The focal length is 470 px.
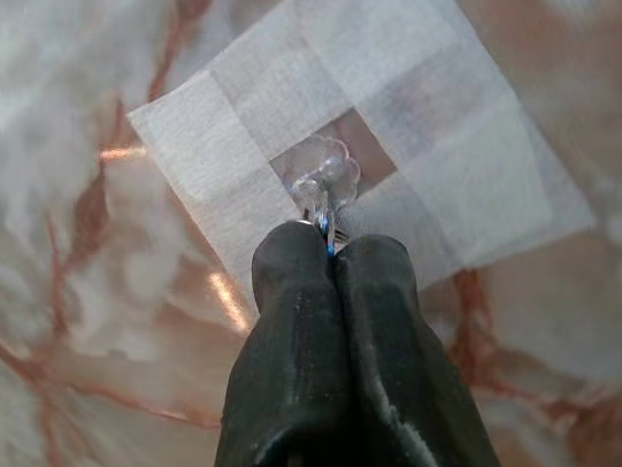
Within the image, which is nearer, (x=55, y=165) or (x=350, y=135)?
(x=350, y=135)

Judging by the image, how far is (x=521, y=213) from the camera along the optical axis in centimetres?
12.7

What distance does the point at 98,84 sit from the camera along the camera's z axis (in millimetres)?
152

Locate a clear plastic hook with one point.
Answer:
(323,175)

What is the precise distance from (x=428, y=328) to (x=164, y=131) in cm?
11.2

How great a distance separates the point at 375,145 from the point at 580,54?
0.054 m

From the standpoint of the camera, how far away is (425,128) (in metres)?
0.127

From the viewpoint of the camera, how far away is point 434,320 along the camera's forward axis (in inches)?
5.70

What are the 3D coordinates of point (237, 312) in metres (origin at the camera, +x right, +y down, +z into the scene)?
(-0.026, 0.029, 0.166)

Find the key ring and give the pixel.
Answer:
[325, 231]

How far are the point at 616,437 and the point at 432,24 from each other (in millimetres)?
133

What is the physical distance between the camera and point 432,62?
0.397 ft

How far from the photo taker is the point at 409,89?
0.409ft

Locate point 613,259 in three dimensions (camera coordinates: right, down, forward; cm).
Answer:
(8.1, 0.7, 12.4)

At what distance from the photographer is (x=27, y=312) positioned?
0.659 feet

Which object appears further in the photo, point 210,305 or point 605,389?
point 210,305

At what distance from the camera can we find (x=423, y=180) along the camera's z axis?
13.1cm

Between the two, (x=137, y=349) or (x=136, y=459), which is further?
(x=136, y=459)

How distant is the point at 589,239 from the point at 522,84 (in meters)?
0.045
